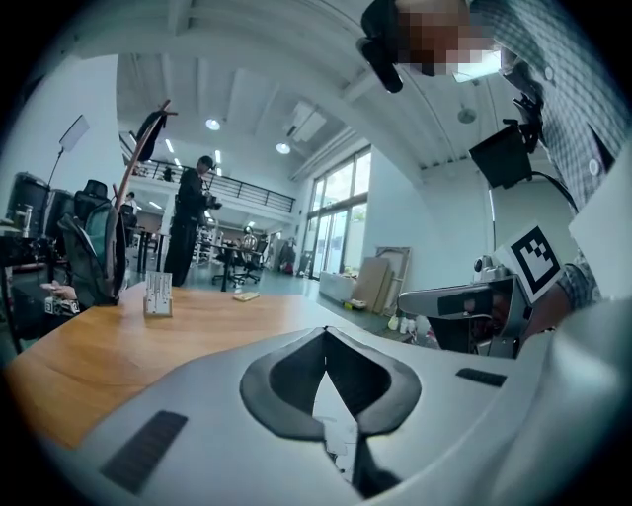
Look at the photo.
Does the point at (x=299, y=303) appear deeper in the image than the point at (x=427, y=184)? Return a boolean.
False

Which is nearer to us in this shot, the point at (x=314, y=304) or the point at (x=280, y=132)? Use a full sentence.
Weighing the point at (x=314, y=304) against the point at (x=280, y=132) for camera distance, the nearer is the point at (x=314, y=304).

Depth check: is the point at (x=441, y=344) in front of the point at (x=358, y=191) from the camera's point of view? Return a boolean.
True

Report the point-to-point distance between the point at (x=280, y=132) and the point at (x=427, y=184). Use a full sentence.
The direct distance between the point at (x=280, y=132) and the point at (x=427, y=184) works out to 4.82m.

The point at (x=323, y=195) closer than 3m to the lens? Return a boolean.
False

